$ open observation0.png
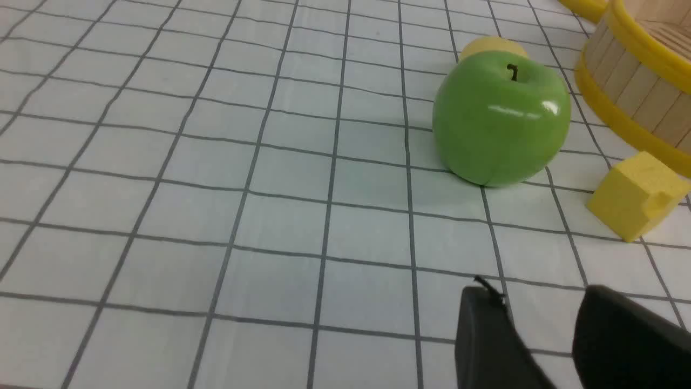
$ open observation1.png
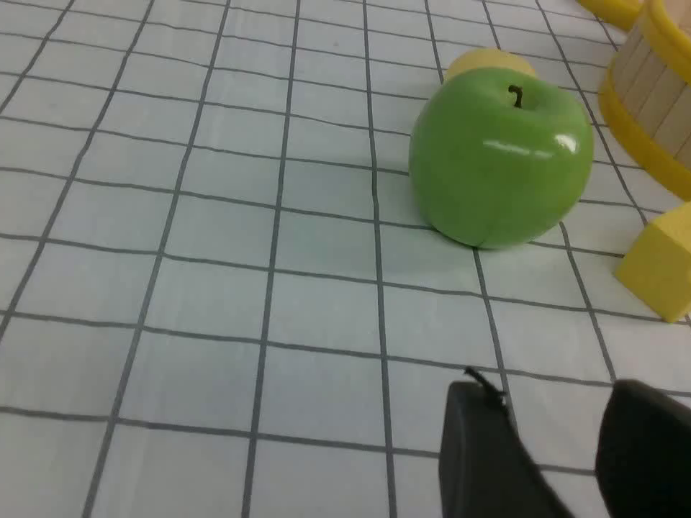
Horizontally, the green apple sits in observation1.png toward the right.
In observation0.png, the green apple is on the right.
